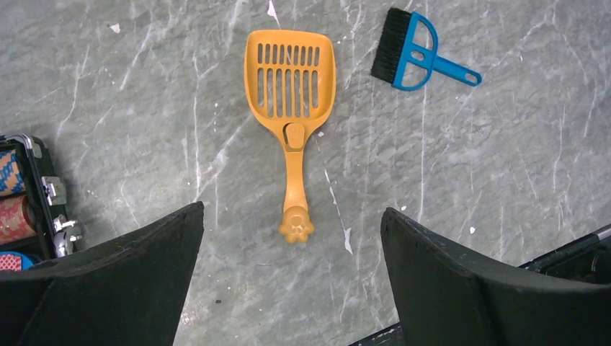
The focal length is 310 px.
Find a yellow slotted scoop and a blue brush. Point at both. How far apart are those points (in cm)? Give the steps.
Yellow slotted scoop: at (289, 59), depth ≈ 36.7 cm
Blue brush: at (398, 47), depth ≈ 40.8 cm
Difference in the image plane ≈ 14.5 cm
Depth difference = 40.8 - 36.7 = 4.1 cm
Distance = sqrt(difference in the image plane^2 + depth difference^2) = sqrt(14.5^2 + 4.1^2) = 15.1 cm
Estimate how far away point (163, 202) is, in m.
0.342
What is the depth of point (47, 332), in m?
0.063
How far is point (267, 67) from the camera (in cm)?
36.3
